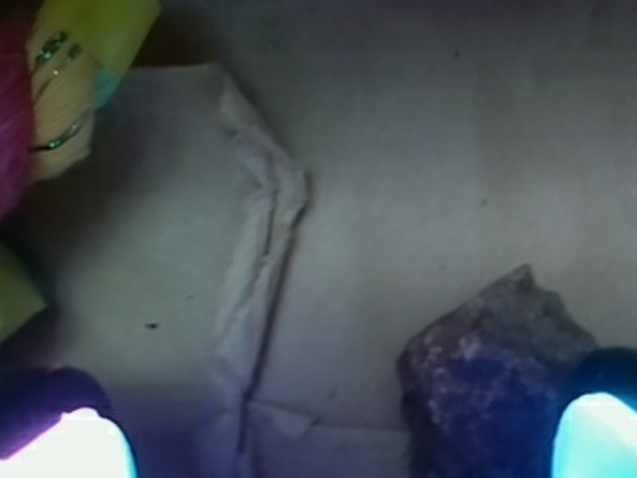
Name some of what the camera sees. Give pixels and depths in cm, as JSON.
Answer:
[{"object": "rock", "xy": [491, 399], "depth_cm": 9.1}]

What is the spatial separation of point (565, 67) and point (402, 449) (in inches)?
2.65

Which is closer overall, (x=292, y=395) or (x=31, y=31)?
(x=31, y=31)

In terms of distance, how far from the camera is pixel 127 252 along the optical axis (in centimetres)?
9.9

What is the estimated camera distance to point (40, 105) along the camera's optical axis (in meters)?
0.065

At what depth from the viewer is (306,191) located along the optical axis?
3.87 inches

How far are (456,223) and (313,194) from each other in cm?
2.4

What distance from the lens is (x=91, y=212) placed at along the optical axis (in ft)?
0.327

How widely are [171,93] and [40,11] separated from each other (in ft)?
0.102

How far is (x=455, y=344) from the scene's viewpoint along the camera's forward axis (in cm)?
9.2

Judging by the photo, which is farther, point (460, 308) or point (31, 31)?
point (460, 308)

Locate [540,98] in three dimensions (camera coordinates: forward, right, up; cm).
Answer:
(9.7, 3.7, 2.3)

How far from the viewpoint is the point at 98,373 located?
98 mm

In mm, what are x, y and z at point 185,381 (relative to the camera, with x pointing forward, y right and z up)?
(96, -21, -22)

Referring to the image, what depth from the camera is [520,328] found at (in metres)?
0.092

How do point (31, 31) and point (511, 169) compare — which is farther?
point (511, 169)

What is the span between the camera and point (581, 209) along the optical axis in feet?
0.311
